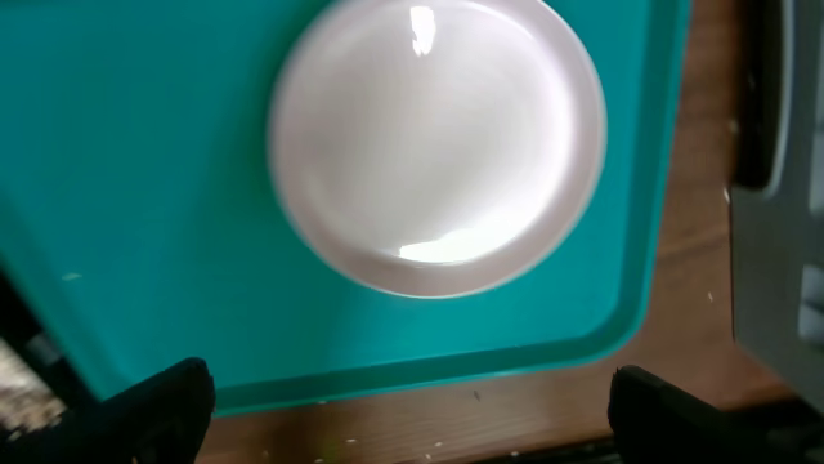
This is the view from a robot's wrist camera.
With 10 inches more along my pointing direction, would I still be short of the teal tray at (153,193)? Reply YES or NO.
NO

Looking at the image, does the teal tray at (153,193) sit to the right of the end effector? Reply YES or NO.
NO

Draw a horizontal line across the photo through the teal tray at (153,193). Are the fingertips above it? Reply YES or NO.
NO

